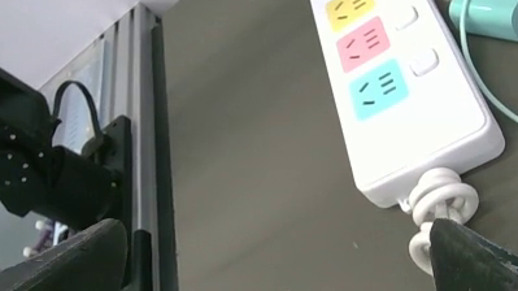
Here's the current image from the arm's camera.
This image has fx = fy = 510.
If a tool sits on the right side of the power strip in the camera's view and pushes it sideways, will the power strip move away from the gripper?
No.

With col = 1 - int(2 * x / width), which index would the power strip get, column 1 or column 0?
Column 0.

